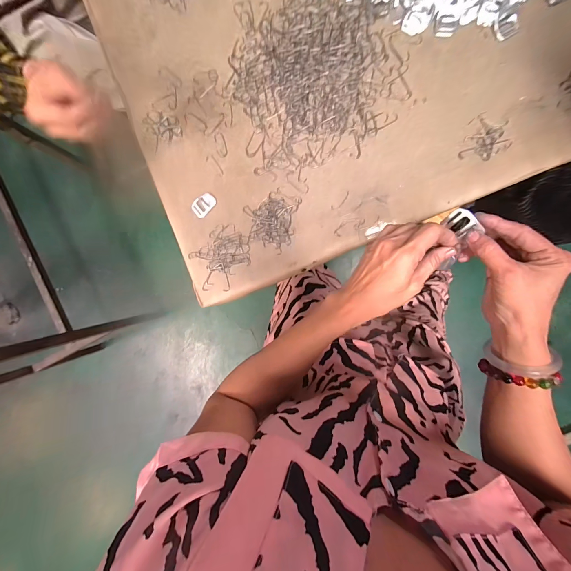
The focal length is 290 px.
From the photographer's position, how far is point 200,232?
0.465 metres

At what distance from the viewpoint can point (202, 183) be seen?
46.3 cm

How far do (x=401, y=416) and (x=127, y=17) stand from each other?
0.733 metres

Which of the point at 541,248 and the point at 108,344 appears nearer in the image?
the point at 541,248

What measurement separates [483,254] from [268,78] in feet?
1.314

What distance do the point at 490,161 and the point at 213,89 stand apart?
0.432 m

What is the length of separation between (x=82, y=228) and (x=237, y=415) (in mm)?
1442

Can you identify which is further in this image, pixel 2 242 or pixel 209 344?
pixel 2 242

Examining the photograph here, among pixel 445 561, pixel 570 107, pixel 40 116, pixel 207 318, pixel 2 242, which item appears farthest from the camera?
pixel 2 242

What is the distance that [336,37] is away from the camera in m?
0.426

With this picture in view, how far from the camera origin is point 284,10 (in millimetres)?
436

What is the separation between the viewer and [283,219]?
1.466 ft

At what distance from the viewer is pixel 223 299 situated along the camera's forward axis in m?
0.463

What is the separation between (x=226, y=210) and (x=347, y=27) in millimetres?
322

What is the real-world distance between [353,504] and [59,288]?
1662mm

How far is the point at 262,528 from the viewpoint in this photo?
0.557ft

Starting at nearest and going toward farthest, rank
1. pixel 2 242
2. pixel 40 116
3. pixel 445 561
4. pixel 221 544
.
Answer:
pixel 221 544 < pixel 445 561 < pixel 40 116 < pixel 2 242

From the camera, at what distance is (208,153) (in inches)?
18.12

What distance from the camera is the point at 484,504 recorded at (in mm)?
232

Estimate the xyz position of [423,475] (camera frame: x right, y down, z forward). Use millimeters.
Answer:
(127, 176, 263)

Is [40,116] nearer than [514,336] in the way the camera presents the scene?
No

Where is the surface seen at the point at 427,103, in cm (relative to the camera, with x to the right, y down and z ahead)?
(20.7, -26.5, 41.4)

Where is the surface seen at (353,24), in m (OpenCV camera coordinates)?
(0.101, -0.386, 0.421)
